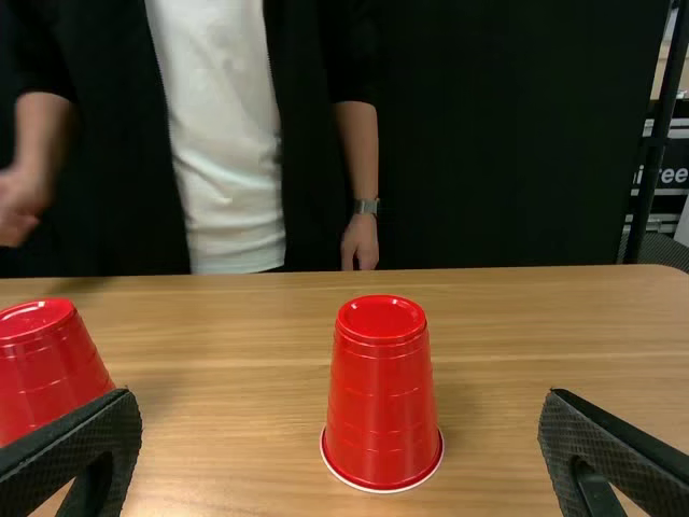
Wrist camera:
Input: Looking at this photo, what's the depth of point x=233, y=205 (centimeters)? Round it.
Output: It's 65 centimeters away.
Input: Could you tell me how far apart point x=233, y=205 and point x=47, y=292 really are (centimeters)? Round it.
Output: approx 30 centimeters
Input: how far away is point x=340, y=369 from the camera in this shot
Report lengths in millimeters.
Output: 282 millimeters or so.
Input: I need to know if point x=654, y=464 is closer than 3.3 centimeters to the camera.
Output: No
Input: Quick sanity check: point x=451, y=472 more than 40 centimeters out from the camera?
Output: No
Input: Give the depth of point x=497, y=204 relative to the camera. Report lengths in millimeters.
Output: About 946 millimeters.
